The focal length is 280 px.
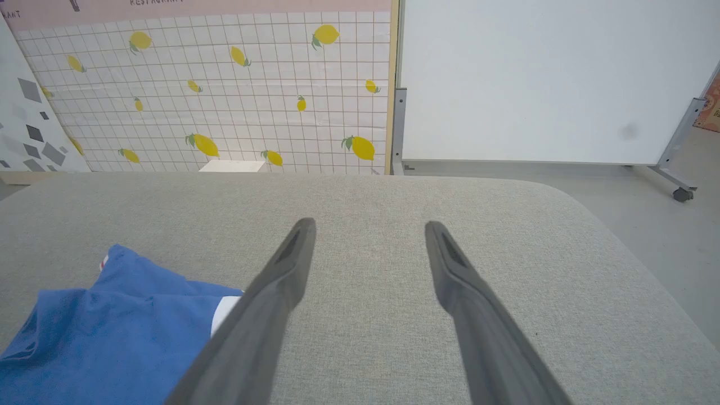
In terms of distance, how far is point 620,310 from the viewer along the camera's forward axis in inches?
10.42

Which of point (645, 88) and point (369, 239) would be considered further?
point (645, 88)

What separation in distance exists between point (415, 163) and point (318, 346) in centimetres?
92.7

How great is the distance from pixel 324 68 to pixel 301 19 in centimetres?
12.7

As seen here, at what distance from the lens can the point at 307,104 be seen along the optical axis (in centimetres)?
82.6

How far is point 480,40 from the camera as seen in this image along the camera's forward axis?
0.820 metres

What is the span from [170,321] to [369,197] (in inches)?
10.53

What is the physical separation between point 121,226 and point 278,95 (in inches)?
23.15

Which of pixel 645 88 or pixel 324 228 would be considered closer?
pixel 324 228

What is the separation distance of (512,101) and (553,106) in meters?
0.143

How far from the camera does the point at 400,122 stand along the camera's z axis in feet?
3.050

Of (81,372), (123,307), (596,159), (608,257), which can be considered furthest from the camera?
(596,159)

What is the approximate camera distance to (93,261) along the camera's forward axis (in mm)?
299

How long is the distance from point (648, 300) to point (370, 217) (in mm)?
313

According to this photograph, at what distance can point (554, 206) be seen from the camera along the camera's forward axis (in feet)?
1.333

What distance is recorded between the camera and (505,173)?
104.7 cm

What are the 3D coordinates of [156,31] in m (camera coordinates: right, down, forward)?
(-0.564, -0.473, 0.739)

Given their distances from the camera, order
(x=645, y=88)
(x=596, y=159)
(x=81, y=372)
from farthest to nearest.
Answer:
(x=596, y=159), (x=645, y=88), (x=81, y=372)

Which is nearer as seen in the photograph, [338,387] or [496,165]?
[338,387]

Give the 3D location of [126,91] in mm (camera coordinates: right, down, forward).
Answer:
(-733, -347, 841)

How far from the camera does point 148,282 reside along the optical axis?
259mm

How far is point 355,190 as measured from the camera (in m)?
0.416

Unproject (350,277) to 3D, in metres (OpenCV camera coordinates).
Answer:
(-0.010, 0.079, 0.289)
